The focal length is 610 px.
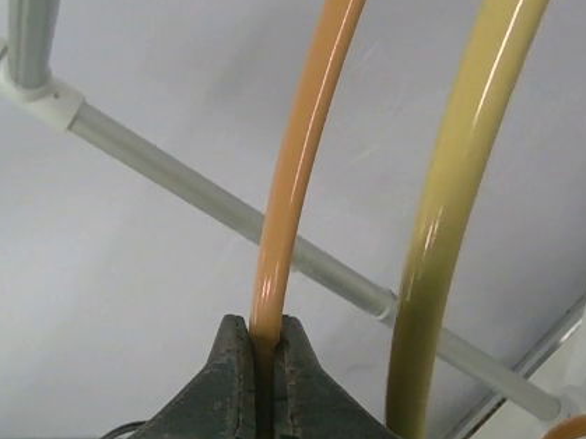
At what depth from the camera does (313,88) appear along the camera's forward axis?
4.47 inches

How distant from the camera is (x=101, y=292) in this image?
0.627 m

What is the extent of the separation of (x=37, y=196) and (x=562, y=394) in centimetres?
52.8

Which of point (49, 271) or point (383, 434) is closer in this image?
point (383, 434)

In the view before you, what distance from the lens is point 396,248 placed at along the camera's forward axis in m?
0.655

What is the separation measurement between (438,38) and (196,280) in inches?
13.27

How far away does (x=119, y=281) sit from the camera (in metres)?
0.625

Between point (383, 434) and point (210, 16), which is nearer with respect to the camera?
point (383, 434)

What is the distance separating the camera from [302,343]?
0.120 m

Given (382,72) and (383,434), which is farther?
(382,72)

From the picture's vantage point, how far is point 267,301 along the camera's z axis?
0.395 feet

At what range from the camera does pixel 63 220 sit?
23.28 inches

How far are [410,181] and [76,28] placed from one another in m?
0.348

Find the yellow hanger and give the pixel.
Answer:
(459,178)

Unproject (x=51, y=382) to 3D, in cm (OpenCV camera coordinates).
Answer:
(-27.4, 18.4, 66.1)

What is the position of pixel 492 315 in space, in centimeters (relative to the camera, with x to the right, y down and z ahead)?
(23.1, 11.2, 70.0)

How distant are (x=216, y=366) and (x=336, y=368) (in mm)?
622

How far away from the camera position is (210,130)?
58.0 cm
